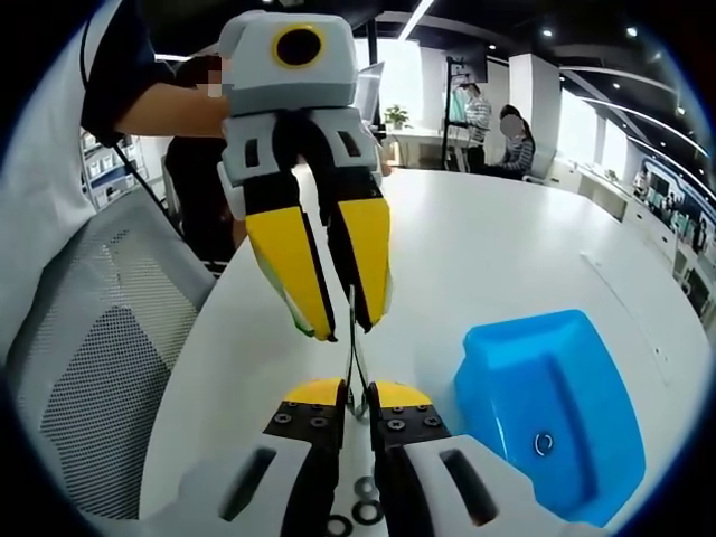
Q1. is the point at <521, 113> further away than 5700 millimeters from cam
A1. no

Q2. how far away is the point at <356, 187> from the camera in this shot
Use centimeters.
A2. 10.5 centimeters

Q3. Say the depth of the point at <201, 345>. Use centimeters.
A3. 18.3 centimeters

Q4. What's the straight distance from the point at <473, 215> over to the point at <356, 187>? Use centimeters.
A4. 35.8 centimeters

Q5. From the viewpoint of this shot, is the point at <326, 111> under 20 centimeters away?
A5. yes

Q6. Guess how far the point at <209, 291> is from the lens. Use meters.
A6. 0.255 meters

